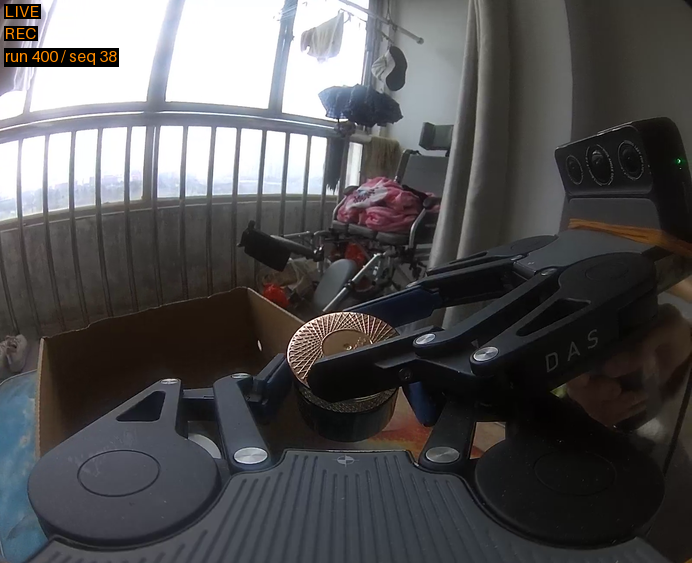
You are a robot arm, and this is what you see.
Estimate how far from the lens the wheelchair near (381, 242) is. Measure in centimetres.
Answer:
126.3
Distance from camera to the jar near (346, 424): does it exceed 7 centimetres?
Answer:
Yes
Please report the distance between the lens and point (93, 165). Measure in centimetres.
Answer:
102.7
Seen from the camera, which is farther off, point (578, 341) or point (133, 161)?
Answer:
point (133, 161)
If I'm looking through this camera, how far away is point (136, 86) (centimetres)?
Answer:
109.9
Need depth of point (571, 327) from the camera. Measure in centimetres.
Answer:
8.2
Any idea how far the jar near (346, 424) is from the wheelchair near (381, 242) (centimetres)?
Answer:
115.8
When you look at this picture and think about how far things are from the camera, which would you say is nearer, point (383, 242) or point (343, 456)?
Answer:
point (343, 456)
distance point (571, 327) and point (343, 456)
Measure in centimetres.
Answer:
7.5
